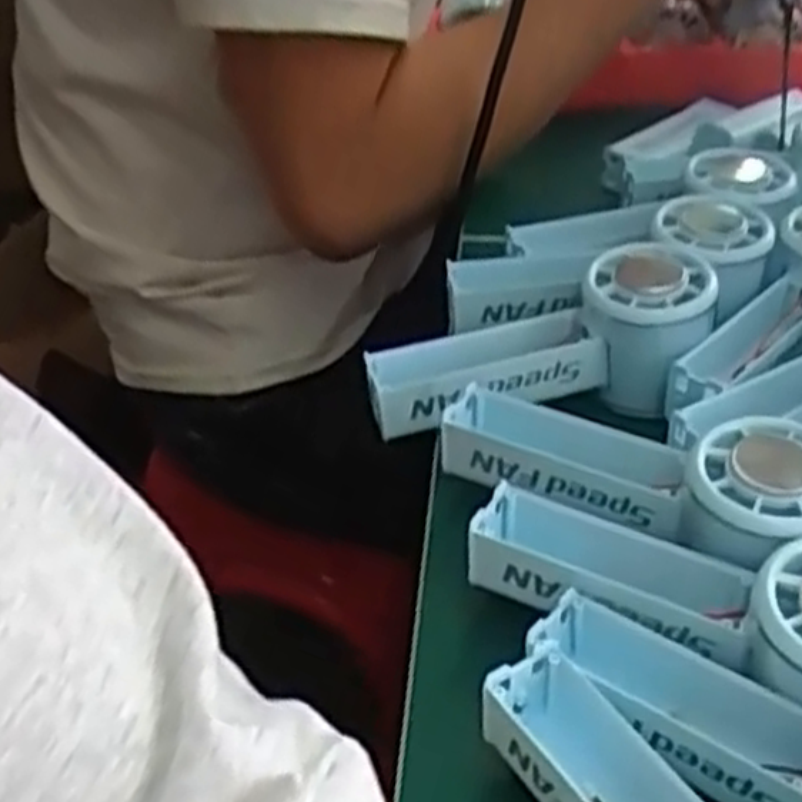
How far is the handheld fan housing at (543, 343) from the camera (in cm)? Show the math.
Edges: (364, 359), (711, 326)
Actual size ≈ 15.1 cm
Size in pixels = √((711 - 364)² + (359 - 326)²) = 349 px
Focal length ≈ 1080 px
Distance from the camera = focal length · actual size / size in pixels = 1080 · 15.1 / 349 = 46.7 cm
